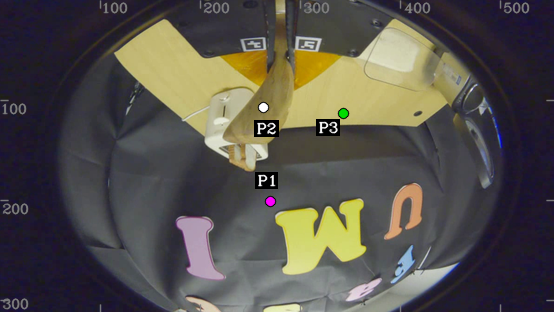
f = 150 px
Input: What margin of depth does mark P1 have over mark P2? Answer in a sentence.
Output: That's about 15.8 in.
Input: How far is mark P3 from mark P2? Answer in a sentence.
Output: That's roughly 20.3 in.
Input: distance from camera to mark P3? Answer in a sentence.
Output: Mark P3 sits about 20.0 in away.
